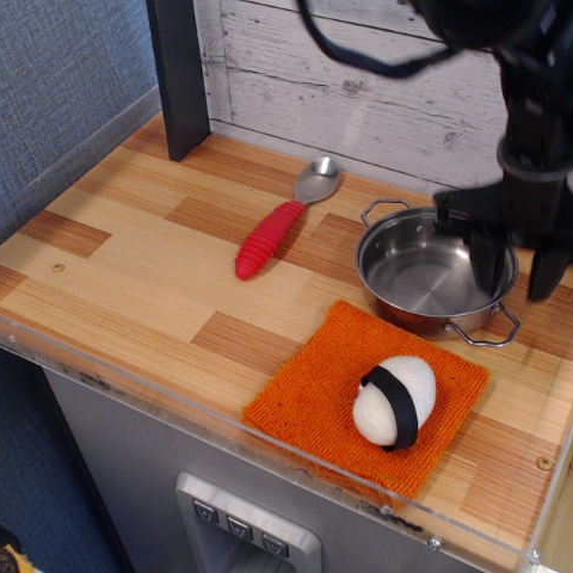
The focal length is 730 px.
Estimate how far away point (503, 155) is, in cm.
36.0
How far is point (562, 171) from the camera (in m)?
0.35
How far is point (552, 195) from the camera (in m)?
0.37
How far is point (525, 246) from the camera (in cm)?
41.2
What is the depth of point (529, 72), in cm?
35.1
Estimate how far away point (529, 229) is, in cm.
38.9
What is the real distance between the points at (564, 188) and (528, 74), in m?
0.08
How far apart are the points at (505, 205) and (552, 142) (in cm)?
5.4
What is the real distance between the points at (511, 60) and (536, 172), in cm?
5.5
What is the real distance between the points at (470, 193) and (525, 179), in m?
0.06
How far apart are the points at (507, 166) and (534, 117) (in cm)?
2.9
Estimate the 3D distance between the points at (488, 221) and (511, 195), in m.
0.03
